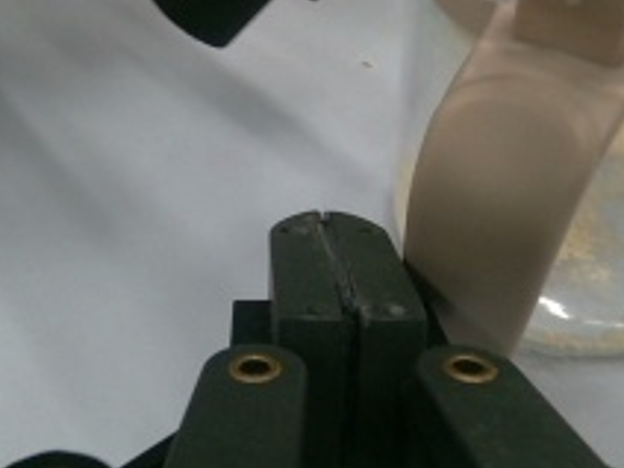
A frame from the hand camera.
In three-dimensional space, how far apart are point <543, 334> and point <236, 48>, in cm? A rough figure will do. Around 13 cm.
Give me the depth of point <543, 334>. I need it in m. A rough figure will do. Around 0.15 m.
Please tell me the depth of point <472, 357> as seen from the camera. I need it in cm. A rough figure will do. Around 7 cm.
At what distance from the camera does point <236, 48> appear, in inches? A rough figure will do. Around 8 in.
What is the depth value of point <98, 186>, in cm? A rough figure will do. Around 18 cm.
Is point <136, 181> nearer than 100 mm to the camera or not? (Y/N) N.
